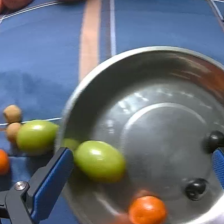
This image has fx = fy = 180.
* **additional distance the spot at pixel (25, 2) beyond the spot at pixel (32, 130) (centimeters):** 10.3
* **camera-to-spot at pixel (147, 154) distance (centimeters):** 18.8
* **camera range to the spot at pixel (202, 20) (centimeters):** 23.8
